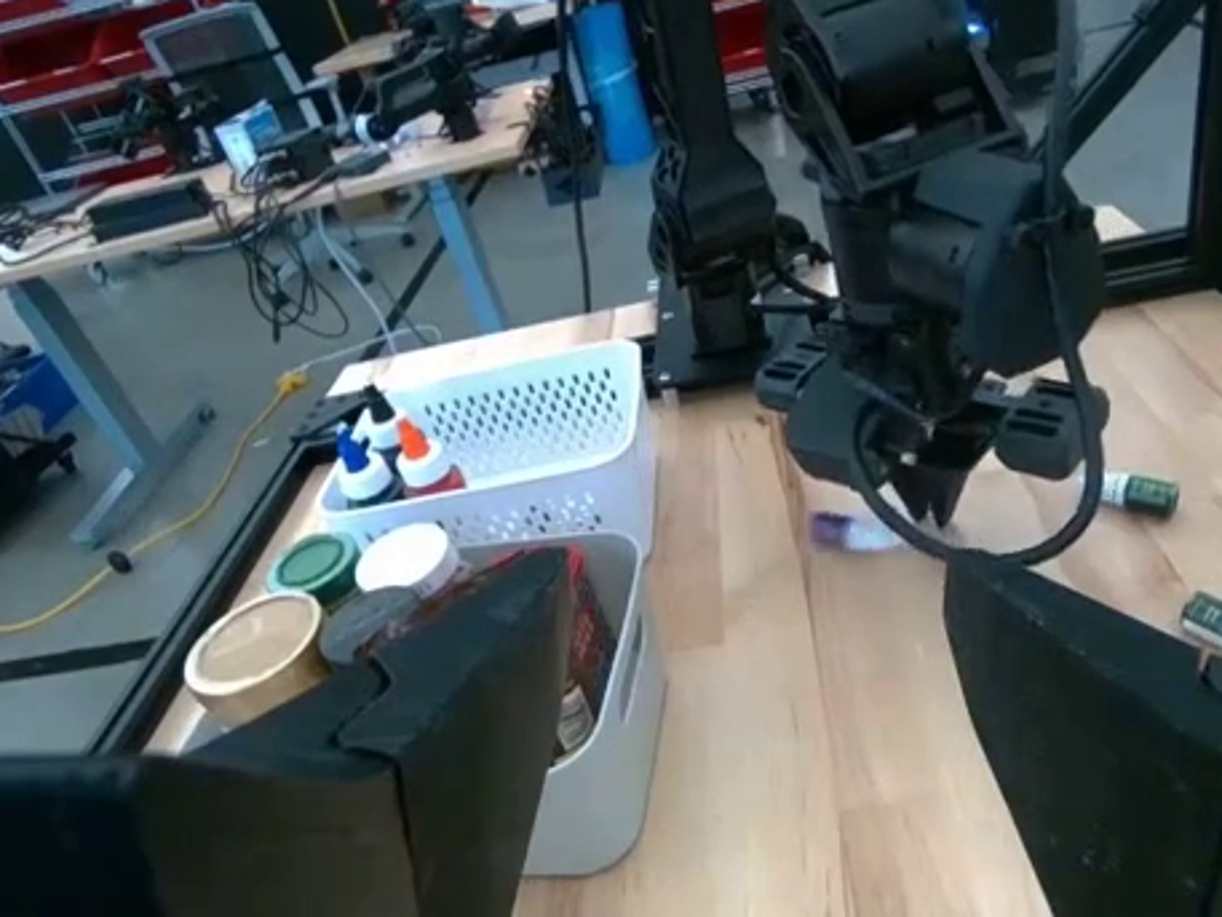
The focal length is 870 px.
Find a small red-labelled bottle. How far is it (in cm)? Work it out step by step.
Location: (431, 477)
Edges: (419, 429), (436, 494)
Apparent span = √((436 − 419)² + (494 − 429)²) = 67 px
Actual span ≈ 3.9 cm
Depth = focal length × actual span ÷ apparent span = 870 × 3.9 ÷ 67 = 50.6 cm
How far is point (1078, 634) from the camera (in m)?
0.08
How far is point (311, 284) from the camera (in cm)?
334.5
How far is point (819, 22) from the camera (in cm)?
33.6
